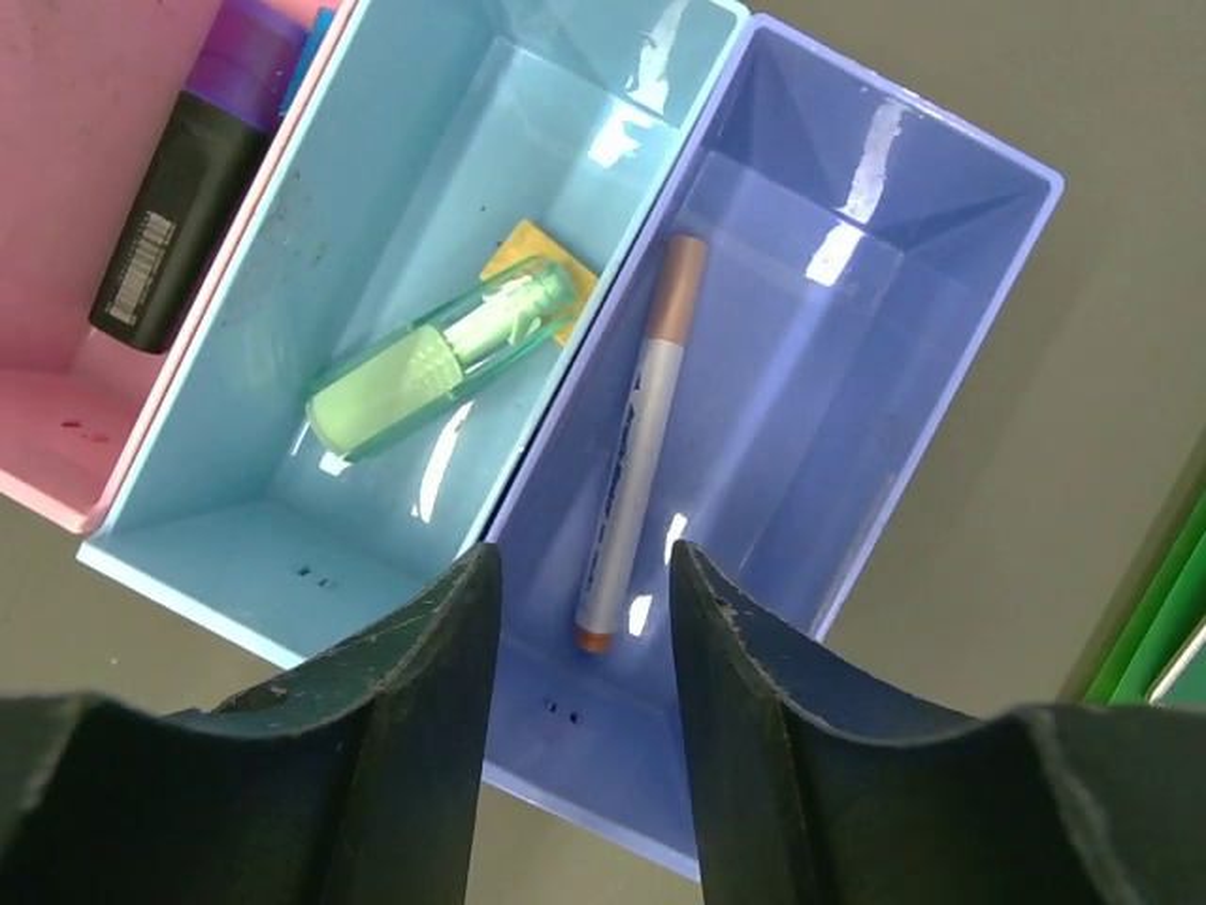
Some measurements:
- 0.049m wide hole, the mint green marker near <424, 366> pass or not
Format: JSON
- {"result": true}
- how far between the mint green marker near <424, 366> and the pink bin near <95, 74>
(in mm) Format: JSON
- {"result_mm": 110}
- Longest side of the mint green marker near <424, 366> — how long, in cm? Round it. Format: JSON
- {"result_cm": 8}
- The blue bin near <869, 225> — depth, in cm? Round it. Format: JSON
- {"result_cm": 21}
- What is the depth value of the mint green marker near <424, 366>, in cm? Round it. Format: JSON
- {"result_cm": 20}
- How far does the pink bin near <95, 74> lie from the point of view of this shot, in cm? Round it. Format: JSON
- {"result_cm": 19}
